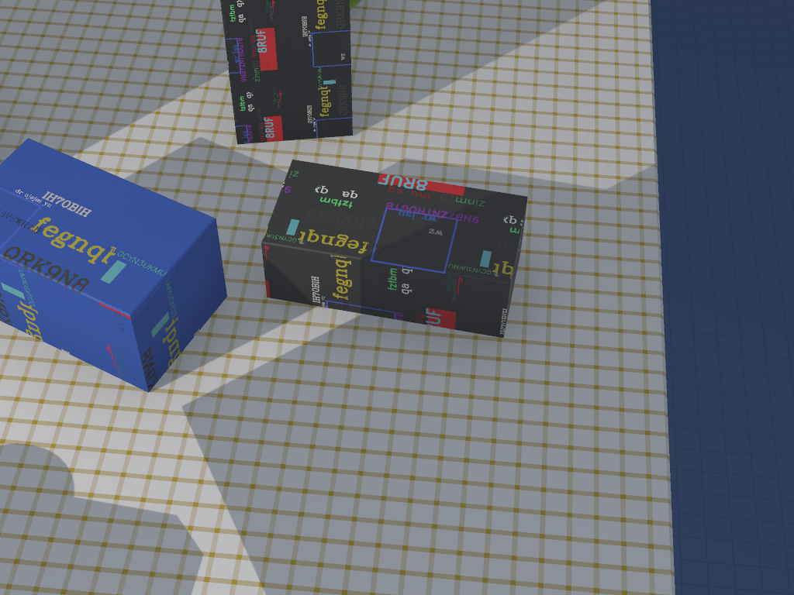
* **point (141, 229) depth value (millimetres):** 670
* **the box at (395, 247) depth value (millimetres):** 689
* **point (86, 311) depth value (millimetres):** 654
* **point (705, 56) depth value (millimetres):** 1889
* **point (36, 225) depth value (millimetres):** 671
